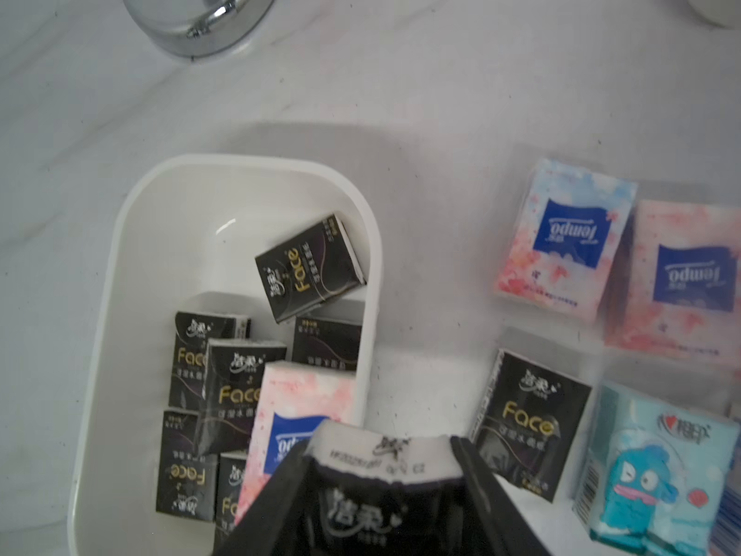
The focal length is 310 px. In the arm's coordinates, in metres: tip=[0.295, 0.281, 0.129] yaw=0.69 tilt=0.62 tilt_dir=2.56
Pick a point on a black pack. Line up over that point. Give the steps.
Black pack: at (385, 505)
Spot straight below the gripper: (386, 455)
Error right in the picture ~ 0.005 m
Error up in the picture ~ 0.002 m
Picture right, in the arm's axes = (cos(yaw), sin(yaw)) = (cos(0.69), sin(0.69)) = (0.771, 0.637)
Picture up, in the arm's axes = (-sin(yaw), cos(yaw)) = (-0.637, 0.771)
Move = error right * picture right + error up * picture up = 0.005 * (0.771, 0.637) + 0.002 * (-0.637, 0.771) = (0.003, 0.005) m
Target = tip + move = (0.295, 0.281) + (0.003, 0.005) = (0.298, 0.286) m
Length of the move = sqrt(0.003**2 + 0.005**2) = 0.006 m
Already lined up (within 0.02 m)? 0.006 < 0.02, so yes
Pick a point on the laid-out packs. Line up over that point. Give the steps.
Laid-out packs: at (680, 283)
Spot straight below the gripper: (386, 455)
Error right in the picture ~ 0.132 m
Error up in the picture ~ 0.057 m
Picture right, in the arm's axes = (cos(yaw), sin(yaw)) = (cos(0.69), sin(0.69)) = (0.771, 0.637)
Picture up, in the arm's axes = (-sin(yaw), cos(yaw)) = (-0.637, 0.771)
Move = error right * picture right + error up * picture up = 0.132 * (0.771, 0.637) + 0.057 * (-0.637, 0.771) = (0.065, 0.128) m
Target = tip + move = (0.295, 0.281) + (0.065, 0.128) = (0.360, 0.409) m
Length of the move = sqrt(0.065**2 + 0.128**2) = 0.144 m
Already lined up (within 0.02 m)? 0.144 >= 0.02, so no
